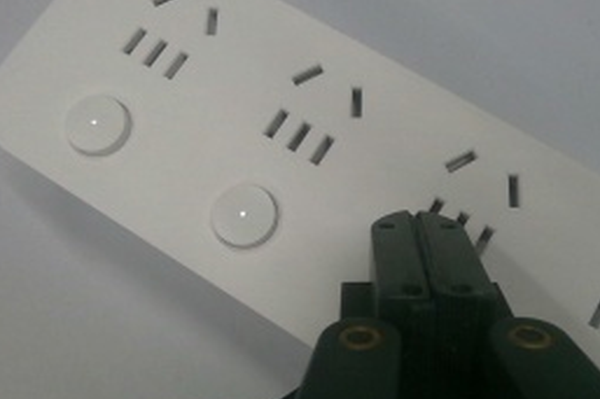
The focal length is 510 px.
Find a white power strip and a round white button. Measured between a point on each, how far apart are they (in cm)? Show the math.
White power strip: pixel (225, 124), depth ≈ 11.7 cm
Round white button: pixel (246, 208), depth ≈ 11.2 cm
Gap across the image ≈ 2.1 cm
Depth gap = 11.7 - 11.2 = 0.5 cm
Straight-line distance = √(gap across the image² + depth gap²) = √(2.1² + 0.5²) = 2.2 cm
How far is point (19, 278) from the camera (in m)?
0.142
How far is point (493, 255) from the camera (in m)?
0.110
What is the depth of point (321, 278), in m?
0.109
